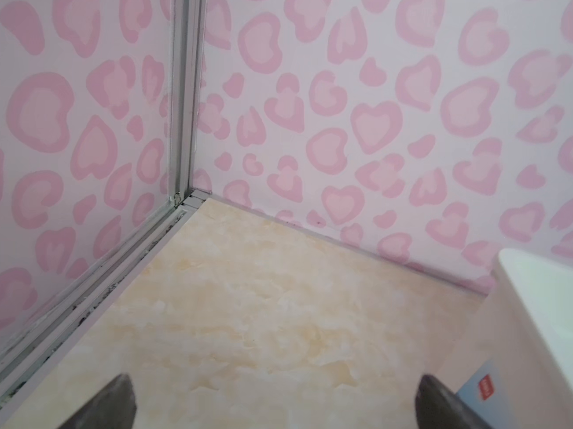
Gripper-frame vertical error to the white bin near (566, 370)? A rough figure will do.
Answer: down by 0.06 m
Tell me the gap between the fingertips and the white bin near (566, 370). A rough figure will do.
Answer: 0.19 m
